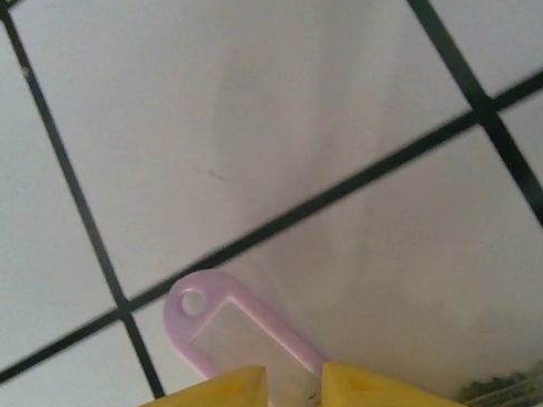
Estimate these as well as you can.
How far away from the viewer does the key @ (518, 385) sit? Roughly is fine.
8 centimetres

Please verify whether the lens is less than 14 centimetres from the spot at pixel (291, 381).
Yes

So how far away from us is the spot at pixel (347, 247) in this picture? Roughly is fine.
10 centimetres

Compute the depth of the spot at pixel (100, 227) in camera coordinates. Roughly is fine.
12 centimetres

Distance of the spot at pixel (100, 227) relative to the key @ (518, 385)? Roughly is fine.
11 centimetres

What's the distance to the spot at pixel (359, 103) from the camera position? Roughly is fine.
10 centimetres

